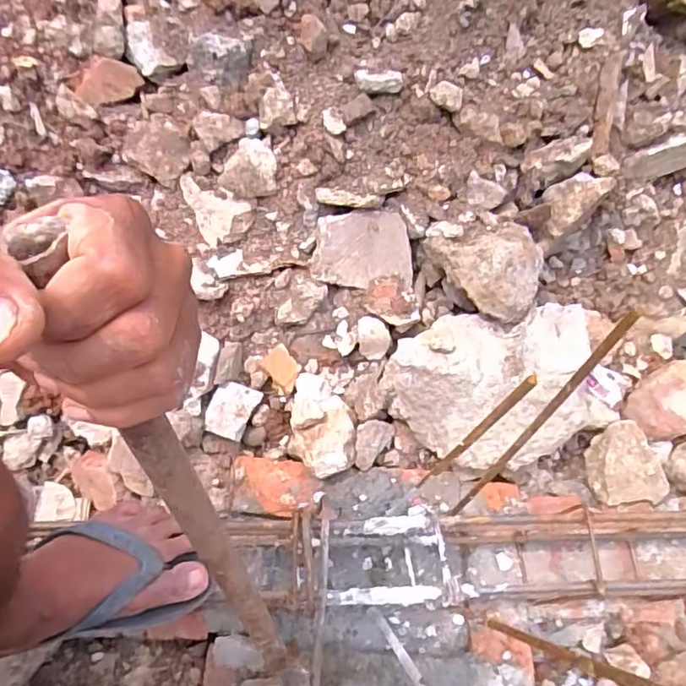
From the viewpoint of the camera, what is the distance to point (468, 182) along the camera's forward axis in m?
0.747

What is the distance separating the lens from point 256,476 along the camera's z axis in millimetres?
782

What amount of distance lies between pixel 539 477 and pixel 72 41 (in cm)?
88.4

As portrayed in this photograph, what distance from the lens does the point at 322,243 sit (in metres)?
0.772

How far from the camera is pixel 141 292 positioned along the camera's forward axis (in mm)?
188

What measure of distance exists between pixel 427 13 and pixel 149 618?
76.2cm

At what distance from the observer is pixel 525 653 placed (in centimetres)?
71.0

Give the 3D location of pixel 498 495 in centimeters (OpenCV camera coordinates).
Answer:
(21.5, 21.1, 78.0)

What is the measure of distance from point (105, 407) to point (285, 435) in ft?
1.951

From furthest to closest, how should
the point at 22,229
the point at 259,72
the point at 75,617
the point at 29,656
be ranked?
the point at 259,72, the point at 29,656, the point at 75,617, the point at 22,229

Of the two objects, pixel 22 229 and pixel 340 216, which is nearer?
pixel 22 229

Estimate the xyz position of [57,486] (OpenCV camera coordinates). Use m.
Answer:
(-0.387, 0.194, 0.766)

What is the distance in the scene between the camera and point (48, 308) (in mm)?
185

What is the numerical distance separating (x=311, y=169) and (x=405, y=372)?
301 millimetres

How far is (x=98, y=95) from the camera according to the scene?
30.67 inches

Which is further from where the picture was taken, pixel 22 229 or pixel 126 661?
pixel 126 661

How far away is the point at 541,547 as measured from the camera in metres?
0.750

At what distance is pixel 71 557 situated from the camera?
51.2 cm

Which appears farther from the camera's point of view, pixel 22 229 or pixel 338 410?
pixel 338 410

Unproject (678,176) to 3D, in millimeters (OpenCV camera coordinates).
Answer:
(487, -242, 819)

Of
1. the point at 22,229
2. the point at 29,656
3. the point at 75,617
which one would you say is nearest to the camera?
the point at 22,229

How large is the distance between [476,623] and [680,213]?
64.3 cm

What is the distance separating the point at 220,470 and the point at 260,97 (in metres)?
0.510
